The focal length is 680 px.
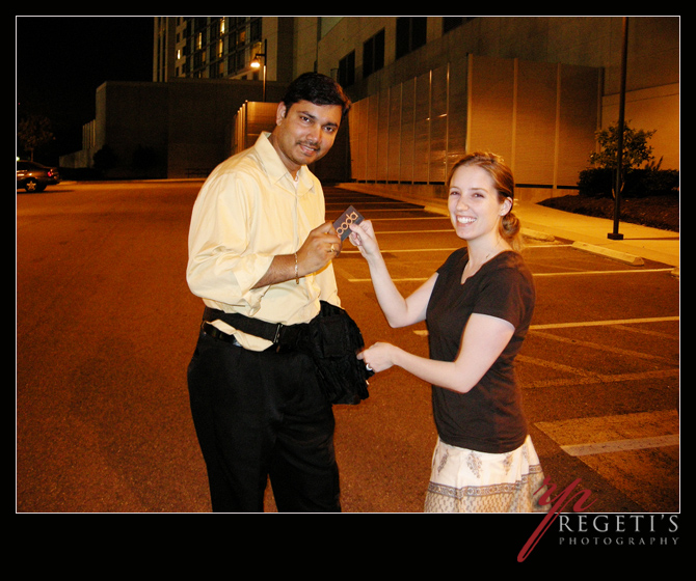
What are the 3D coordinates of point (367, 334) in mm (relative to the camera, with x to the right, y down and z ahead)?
(210, 482, 7426)

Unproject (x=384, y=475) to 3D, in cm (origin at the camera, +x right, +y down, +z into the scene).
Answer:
(23, 114, 420)

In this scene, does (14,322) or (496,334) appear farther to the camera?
(14,322)

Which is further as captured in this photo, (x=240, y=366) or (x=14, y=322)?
(x=14, y=322)

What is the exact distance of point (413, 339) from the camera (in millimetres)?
7309

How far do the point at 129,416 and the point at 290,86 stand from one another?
3.28 meters

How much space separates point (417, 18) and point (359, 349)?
36.7 metres

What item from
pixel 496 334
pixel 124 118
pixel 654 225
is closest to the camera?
pixel 496 334

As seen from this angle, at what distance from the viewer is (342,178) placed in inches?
1622

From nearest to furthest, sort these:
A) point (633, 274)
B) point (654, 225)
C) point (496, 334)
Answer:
point (496, 334)
point (633, 274)
point (654, 225)

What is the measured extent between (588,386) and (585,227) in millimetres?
12067

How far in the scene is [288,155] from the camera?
2766 mm

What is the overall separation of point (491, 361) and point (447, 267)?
62 centimetres

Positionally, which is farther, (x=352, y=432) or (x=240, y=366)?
(x=352, y=432)

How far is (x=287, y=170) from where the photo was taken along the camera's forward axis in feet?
9.01

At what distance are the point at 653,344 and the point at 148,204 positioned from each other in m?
21.0

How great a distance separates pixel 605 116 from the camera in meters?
24.8

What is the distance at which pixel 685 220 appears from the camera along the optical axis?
4.45 m

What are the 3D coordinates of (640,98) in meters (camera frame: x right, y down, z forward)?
(9.68, -6.38, 22.53)

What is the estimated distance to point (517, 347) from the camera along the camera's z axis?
253 centimetres

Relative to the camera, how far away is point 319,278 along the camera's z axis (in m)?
2.92

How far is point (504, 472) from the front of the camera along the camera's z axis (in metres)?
2.50

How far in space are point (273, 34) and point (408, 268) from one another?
197 ft
